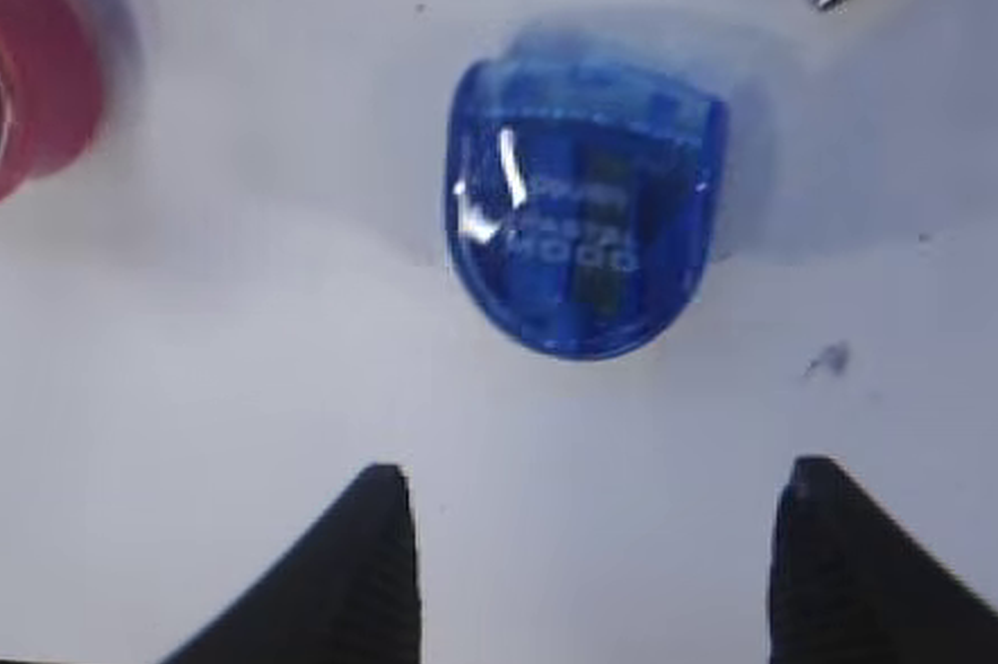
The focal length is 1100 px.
> How far does the blue pencil sharpener sit from the gripper fingertips? In inches, please.
1.7
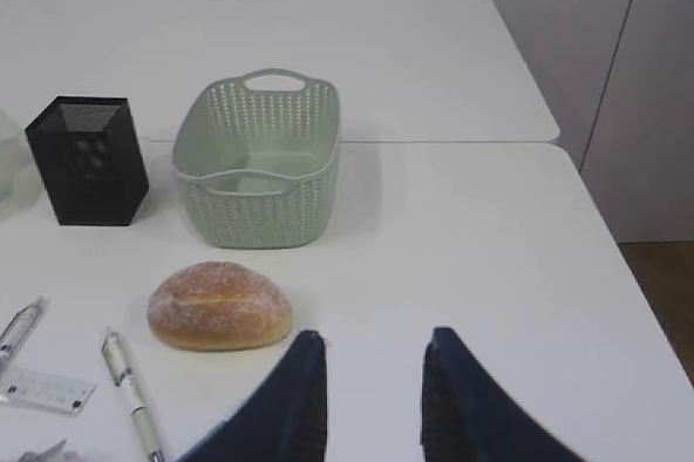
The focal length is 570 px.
> How far does the beige pen sit from the gripper fingertips? In inches, please.
15.8
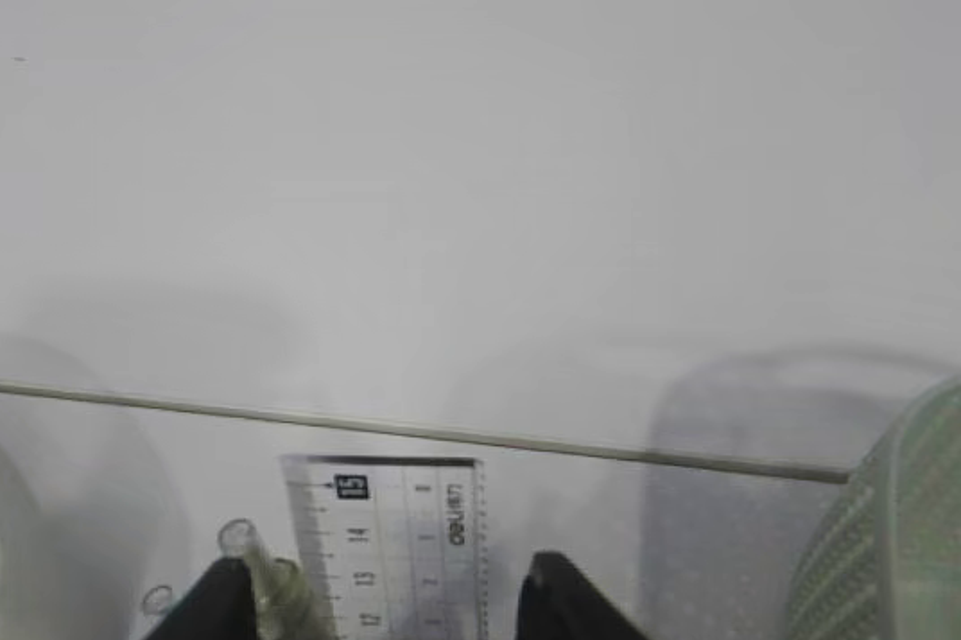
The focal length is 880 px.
> How far does the ruler sit from the gripper fingertips? In inches, please.
0.4
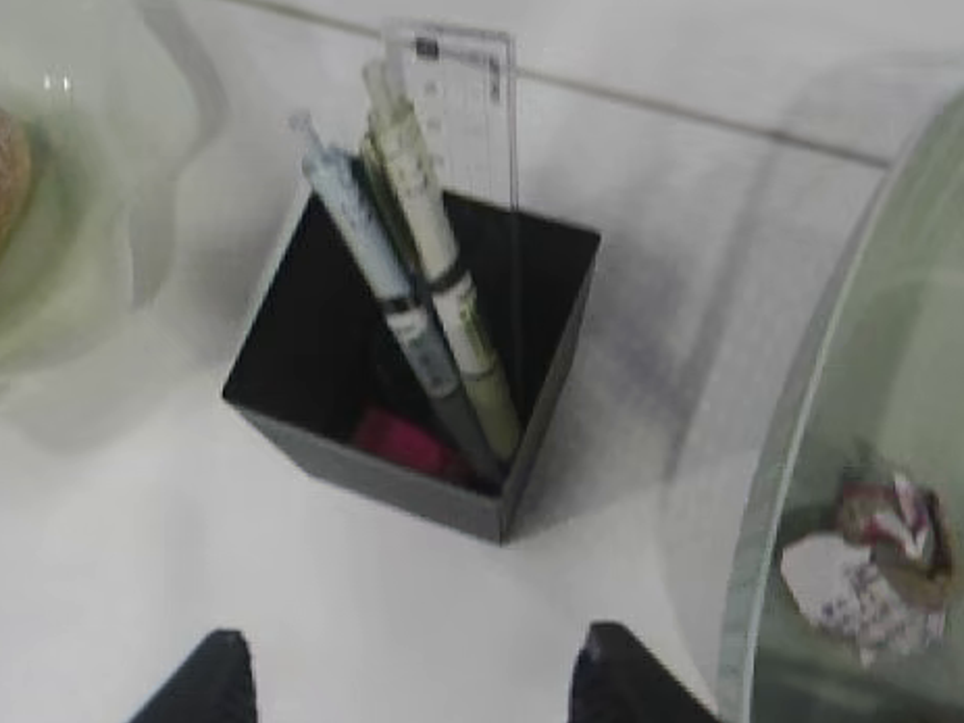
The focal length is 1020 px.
> How far does the pen at [330, 169] sit from the gripper fingertips? In inches, please.
6.0
